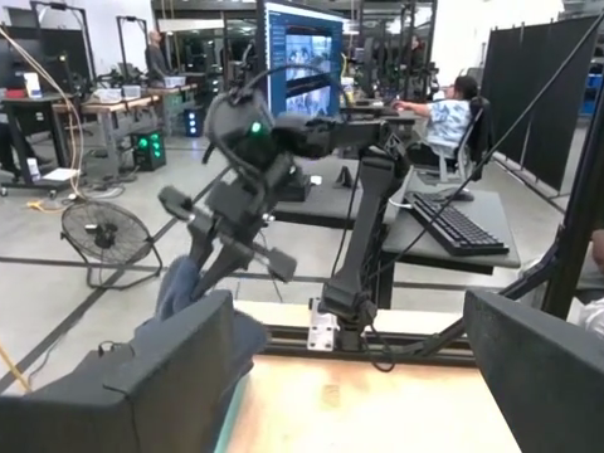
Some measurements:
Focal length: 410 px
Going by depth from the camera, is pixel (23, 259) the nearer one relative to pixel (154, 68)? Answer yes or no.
Yes
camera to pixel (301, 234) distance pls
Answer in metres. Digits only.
3.46
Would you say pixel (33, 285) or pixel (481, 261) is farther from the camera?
pixel (33, 285)
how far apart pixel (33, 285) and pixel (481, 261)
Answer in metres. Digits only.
2.80
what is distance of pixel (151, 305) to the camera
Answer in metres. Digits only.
2.51
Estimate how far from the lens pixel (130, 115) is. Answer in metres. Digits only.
5.28
